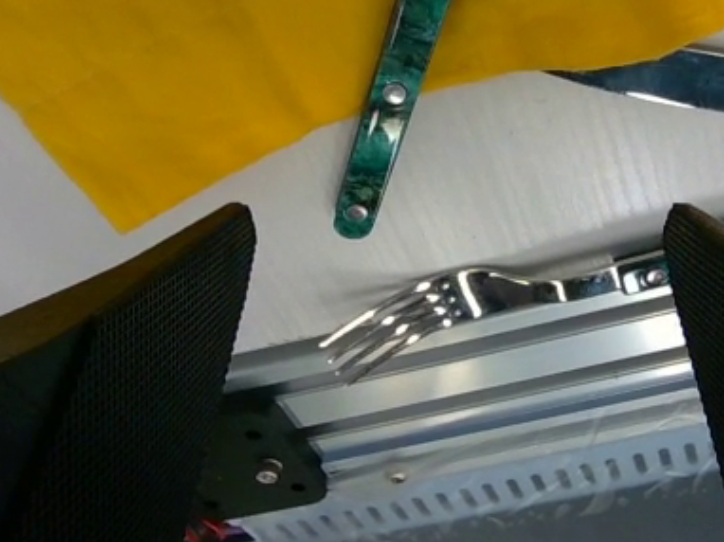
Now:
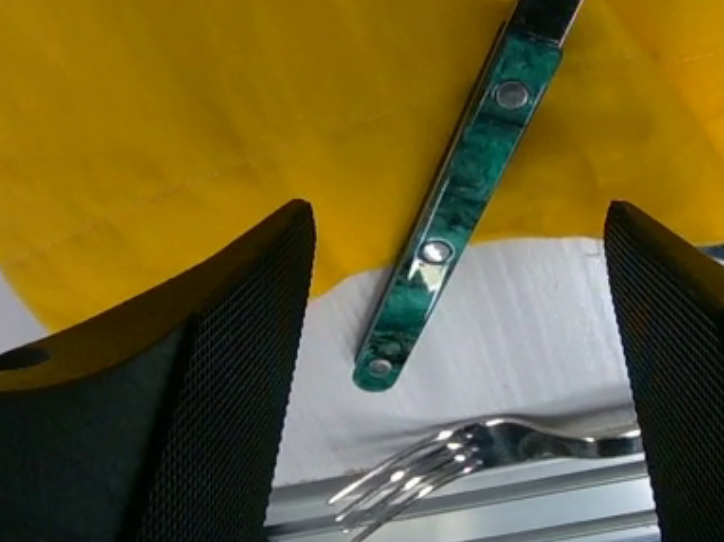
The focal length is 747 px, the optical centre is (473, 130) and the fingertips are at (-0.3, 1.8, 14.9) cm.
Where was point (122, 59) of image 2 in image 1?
out of view
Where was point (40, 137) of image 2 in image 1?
out of view
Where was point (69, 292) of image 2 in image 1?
[78, 134]
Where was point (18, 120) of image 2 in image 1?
out of view
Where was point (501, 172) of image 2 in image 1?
[444, 13]
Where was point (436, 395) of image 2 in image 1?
[412, 245]
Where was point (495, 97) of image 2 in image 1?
out of view
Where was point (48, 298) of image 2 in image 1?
[61, 139]
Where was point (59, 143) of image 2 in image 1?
out of view
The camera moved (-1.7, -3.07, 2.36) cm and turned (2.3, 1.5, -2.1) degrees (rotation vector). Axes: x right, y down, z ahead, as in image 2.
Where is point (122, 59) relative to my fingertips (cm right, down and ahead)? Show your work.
In image 1: out of view, so can't triangulate
Estimated depth ≈ 14.4 cm
Right of the camera = (x - centre x) * depth / focal length = (122 - 473) * 14.4 / 747 = -6.8 cm
Down from the camera = (y - centre y) * depth / focal length = (59 - 130) * 14.4 / 747 = -1.4 cm
Offset = (right, down, depth) - fingertips = (-6.8, -1.4, 14.4) - (-0.3, 1.8, 14.9) = (-6.5, -3.2, -0.5) cm
Between the fingers? no
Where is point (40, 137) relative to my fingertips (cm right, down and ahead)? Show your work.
In image 1: out of view, so can't triangulate
Estimated depth ≈ 14.8 cm
Right of the camera = (x - centre x) * depth / focal length = (40 - 473) * 14.8 / 747 = -8.6 cm
Down from the camera = (y - centre y) * depth / focal length = (137 - 130) * 14.8 / 747 = 0.1 cm
Offset = (right, down, depth) - fingertips = (-8.6, 0.1, 14.8) - (-0.3, 1.8, 14.9) = (-8.3, -1.7, -0.1) cm
Between the fingers? no
